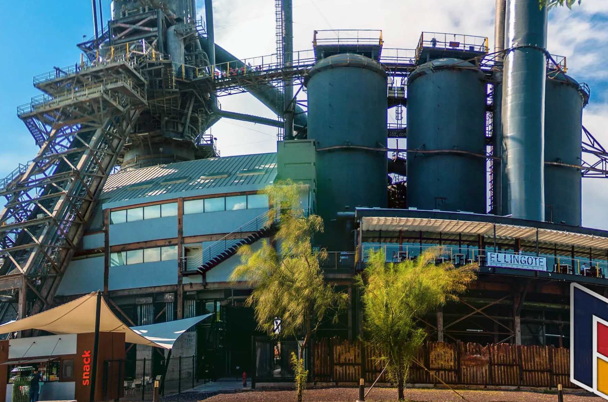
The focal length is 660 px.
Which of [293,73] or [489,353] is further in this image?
[293,73]

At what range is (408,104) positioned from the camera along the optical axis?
5836 centimetres

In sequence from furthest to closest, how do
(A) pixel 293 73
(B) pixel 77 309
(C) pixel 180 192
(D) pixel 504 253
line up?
1. (A) pixel 293 73
2. (C) pixel 180 192
3. (D) pixel 504 253
4. (B) pixel 77 309

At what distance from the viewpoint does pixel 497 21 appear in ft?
192

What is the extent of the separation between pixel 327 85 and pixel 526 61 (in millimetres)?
15977

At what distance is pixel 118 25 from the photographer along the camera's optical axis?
2502 inches

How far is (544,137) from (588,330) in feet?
152

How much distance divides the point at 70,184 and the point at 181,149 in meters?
15.5

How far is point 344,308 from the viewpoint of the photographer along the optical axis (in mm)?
42190

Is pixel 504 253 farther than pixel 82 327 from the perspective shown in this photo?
Yes

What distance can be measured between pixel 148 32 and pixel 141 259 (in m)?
24.0

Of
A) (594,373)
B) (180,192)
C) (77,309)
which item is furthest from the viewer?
(180,192)

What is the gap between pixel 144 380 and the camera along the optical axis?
27.1 m

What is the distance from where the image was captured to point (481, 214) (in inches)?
1727

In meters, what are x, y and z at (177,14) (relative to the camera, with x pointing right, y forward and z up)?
(-12.54, 64.96, 18.43)

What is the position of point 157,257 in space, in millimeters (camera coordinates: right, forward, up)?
(-10838, 49048, -4167)

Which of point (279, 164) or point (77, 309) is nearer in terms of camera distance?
point (77, 309)

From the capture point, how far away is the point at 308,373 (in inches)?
1153

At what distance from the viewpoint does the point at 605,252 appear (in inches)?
1865

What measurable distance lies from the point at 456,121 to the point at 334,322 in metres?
27.0

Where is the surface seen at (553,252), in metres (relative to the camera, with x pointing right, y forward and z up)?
(17.38, 46.31, -3.60)

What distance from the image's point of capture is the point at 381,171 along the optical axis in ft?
180

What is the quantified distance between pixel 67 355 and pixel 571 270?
31.4 meters
